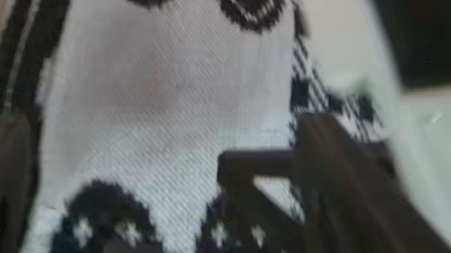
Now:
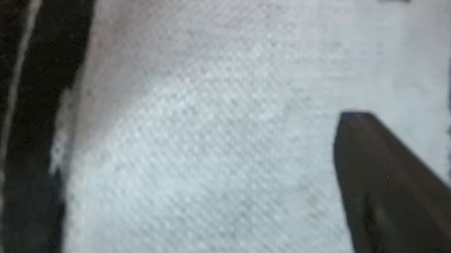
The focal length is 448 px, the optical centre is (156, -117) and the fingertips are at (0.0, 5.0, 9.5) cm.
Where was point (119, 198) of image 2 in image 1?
[73, 128]
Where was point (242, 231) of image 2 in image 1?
[146, 162]
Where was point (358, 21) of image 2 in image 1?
[226, 41]
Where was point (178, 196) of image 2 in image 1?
[108, 135]
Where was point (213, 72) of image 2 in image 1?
[133, 61]
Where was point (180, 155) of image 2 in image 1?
[111, 110]
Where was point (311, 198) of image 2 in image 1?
[191, 148]
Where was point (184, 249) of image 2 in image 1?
[110, 169]
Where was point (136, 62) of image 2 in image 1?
[88, 48]
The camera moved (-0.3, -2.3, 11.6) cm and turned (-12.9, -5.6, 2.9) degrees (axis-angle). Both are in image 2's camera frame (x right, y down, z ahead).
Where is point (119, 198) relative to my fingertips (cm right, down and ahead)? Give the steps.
Same point in image 1: (73, 128)
Lens distortion: small
With the camera's turn undone = (73, 128) rotated by (12.9, 5.6, -2.9) degrees = (132, 10)
Shift in y = 10 − 198 = -188 px
Pixels from centre = 10 − (-117) = 127 px
Depth = (focal length × move down − pixels from centre × move ahead) ÷ shift = (448 × (-2.3) − 127 × 11.6) ÷ (-188) = (-1030.4 − 1473.2) ÷ (-188) = -2503.6 ÷ (-188) = 13.3 cm
Right of the camera ≈ -1.1 cm
Down from the camera ≈ 8.8 cm
Offset = (right, down, depth) − fingertips = (-1.1, 8.8, 13.3) − (0.0, 5.0, 9.5) = (-1.1, 3.8, 3.8) cm
Is that point where the fingertips would close? no
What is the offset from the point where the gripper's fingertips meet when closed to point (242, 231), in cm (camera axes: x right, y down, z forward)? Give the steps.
Same point in image 1: (146, 162)
Lens distortion: small
With the camera's turn undone = (146, 162) rotated by (12.9, 5.6, -2.9) degrees = (199, 37)
Shift in y = 37 − 231 = -194 px
Pixels from centre = 37 − (-117) = 154 px
Depth = (focal length × move down − pixels from centre × move ahead) ÷ shift = (448 × (-2.3) − 154 × 11.6) ÷ (-194) = (-1030.4 − 1786.4) ÷ (-194) = -2816.8 ÷ (-194) = 14.5 cm
Right of the camera ≈ 2.8 cm
Down from the camera ≈ 10.6 cm
Offset = (right, down, depth) − fingertips = (2.8, 10.6, 14.5) − (0.0, 5.0, 9.5) = (2.8, 5.6, 5.0) cm
Is that point where the fingertips would close? no
